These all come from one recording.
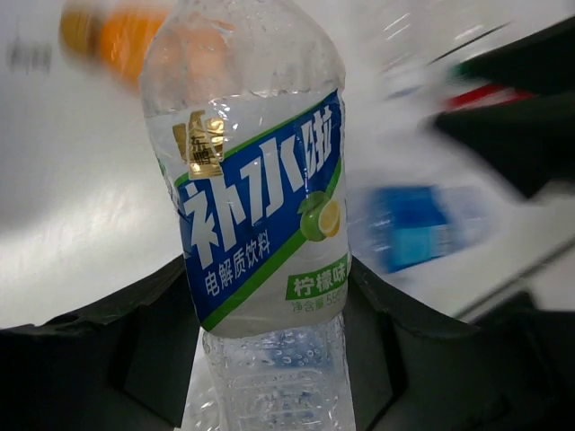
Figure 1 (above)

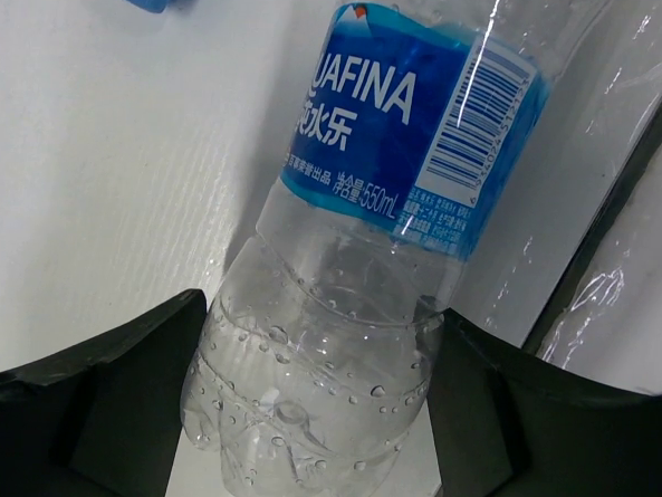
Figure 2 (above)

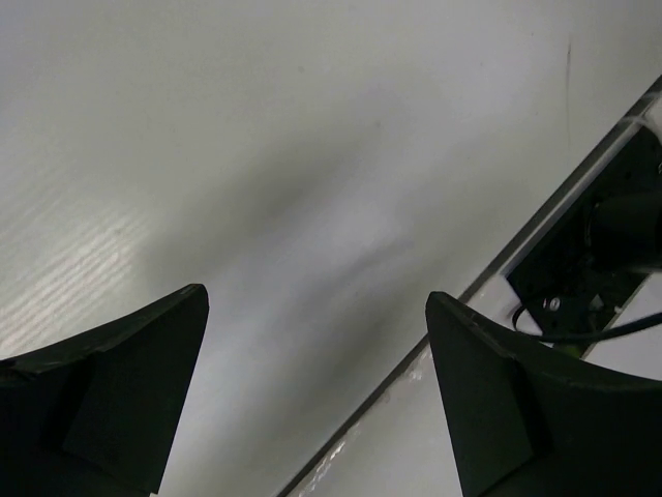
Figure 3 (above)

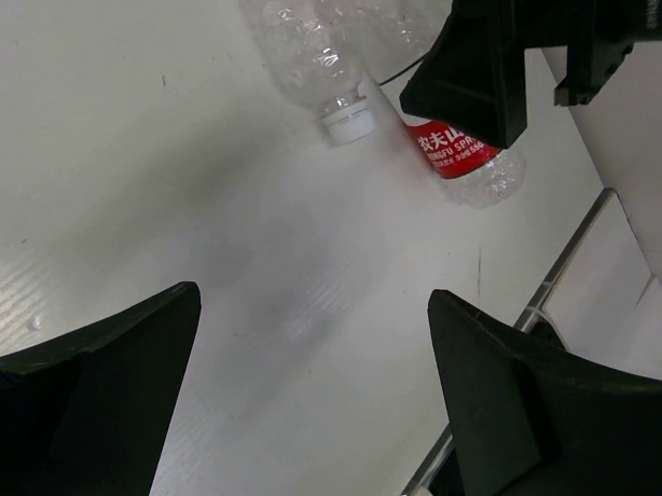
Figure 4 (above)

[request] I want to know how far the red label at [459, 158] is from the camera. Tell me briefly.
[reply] The camera is 31.2 cm from the red label at [459, 158].
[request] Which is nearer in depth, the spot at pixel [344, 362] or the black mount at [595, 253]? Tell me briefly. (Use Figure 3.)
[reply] Closer: the spot at pixel [344, 362]
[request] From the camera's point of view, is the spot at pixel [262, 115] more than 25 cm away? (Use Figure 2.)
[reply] No
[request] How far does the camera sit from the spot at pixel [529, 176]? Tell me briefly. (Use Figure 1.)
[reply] I'd say 20.1 cm.
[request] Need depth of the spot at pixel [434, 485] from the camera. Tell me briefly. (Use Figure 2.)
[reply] Roughly 17.8 cm.
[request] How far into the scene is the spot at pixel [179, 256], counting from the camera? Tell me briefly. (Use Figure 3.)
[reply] I'd say 23.7 cm.
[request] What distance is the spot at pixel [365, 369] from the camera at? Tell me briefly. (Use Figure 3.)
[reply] 28.0 cm, roughly.
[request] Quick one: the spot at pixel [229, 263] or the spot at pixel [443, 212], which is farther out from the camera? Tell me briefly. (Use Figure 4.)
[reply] The spot at pixel [443, 212] sits farther back.
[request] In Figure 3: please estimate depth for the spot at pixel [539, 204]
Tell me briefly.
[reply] Somewhere near 32.5 cm.
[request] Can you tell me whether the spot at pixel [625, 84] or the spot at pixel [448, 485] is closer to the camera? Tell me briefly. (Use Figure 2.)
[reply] It looks like the spot at pixel [448, 485] is nearer.
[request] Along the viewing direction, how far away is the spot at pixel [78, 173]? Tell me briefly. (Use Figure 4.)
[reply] The camera is 22.7 cm from the spot at pixel [78, 173].
